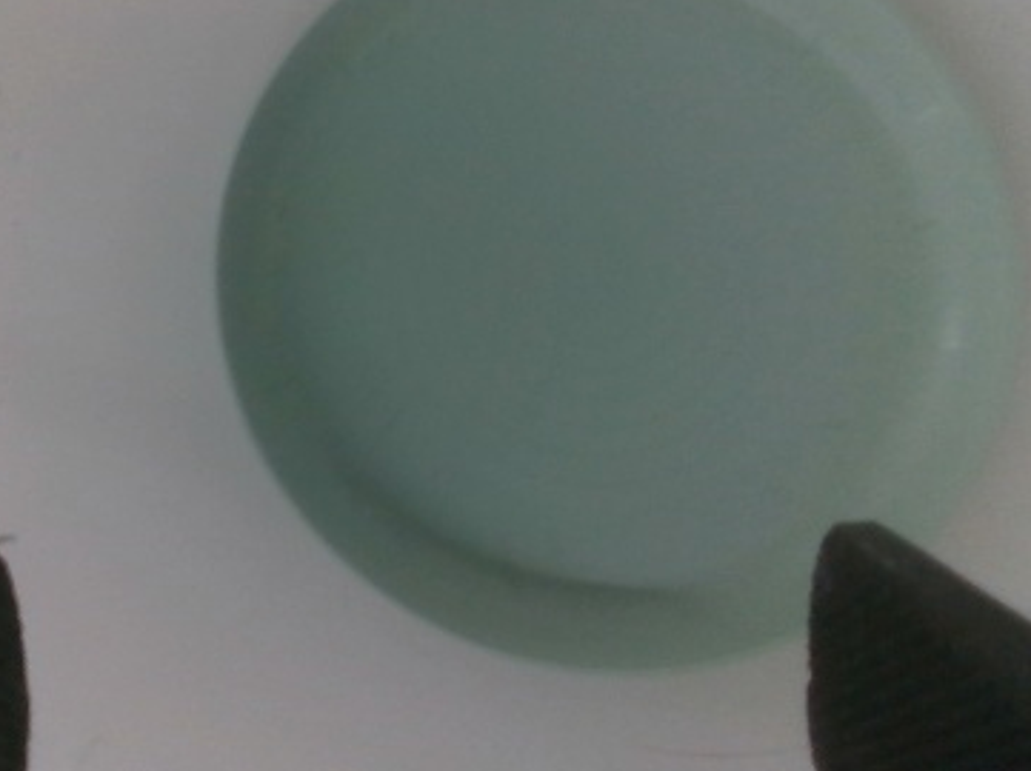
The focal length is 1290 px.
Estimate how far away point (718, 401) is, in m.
0.310
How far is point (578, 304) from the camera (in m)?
0.315
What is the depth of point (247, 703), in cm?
30.7
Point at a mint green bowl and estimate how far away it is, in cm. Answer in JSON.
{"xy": [621, 255], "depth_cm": 31.6}
